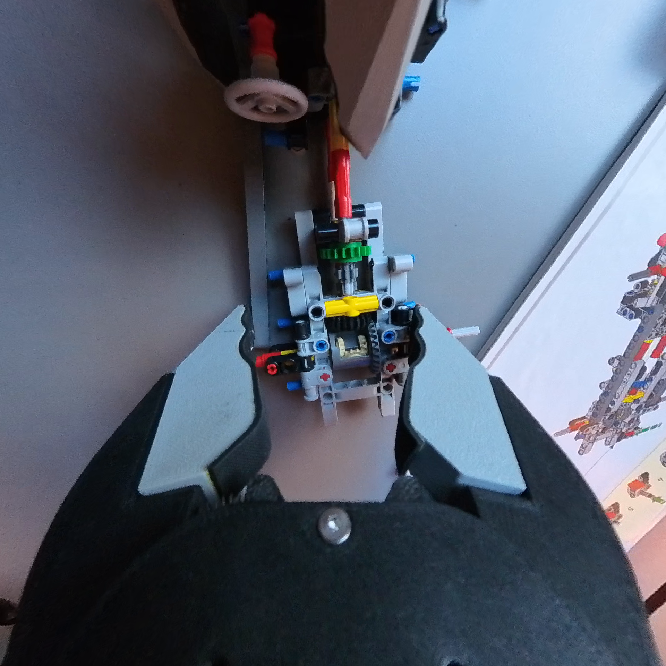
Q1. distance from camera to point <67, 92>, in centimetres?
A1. 11.7 centimetres

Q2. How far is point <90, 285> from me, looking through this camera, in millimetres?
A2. 143 millimetres

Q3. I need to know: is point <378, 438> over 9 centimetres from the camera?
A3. yep

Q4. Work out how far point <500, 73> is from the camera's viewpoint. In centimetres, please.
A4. 12.0 centimetres

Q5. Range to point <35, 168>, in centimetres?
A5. 12.6 centimetres

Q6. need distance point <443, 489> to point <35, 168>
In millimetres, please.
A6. 204 millimetres

